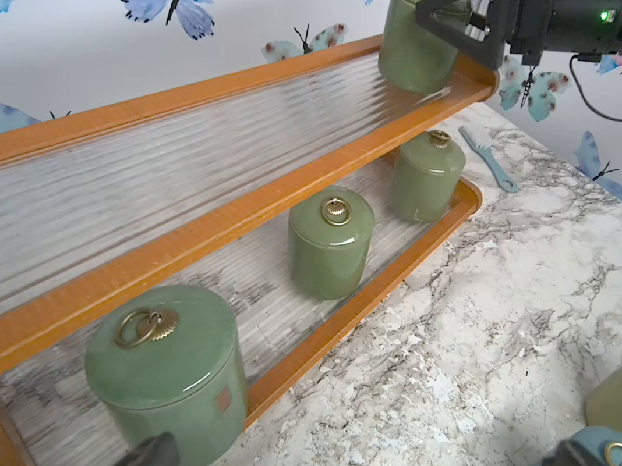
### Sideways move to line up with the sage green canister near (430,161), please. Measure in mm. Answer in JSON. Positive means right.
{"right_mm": 79}

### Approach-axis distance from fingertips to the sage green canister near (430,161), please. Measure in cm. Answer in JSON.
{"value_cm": 34.0}

